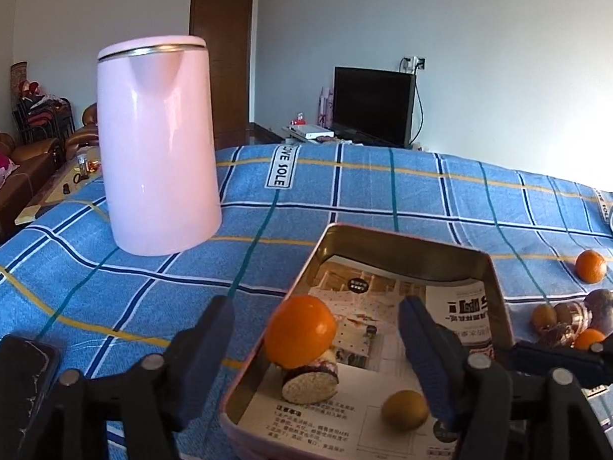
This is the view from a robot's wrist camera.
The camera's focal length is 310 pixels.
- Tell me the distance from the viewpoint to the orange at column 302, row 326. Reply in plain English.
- The orange at column 302, row 326 has a depth from the camera of 141 millimeters.
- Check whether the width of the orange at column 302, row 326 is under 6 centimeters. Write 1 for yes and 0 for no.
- 1
